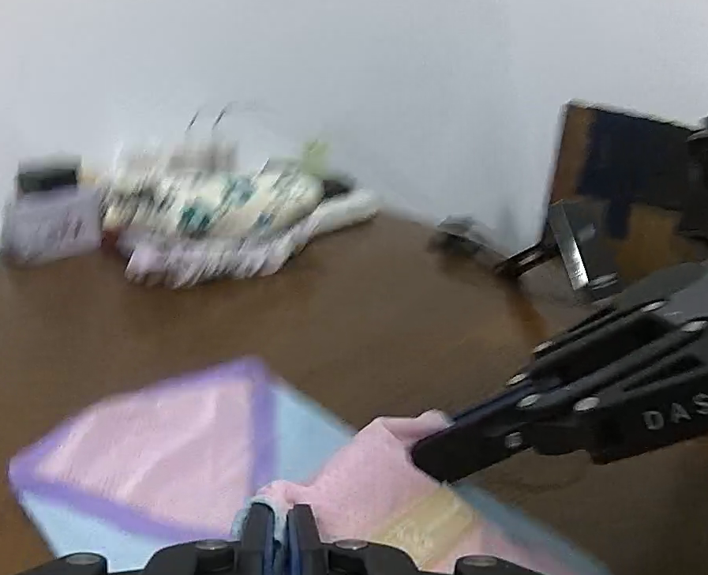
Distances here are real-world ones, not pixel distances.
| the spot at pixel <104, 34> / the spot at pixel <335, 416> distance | 52 centimetres. |
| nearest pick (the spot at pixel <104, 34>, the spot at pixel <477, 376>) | The spot at pixel <477, 376>. |
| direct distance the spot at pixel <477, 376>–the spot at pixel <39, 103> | 55 centimetres. |
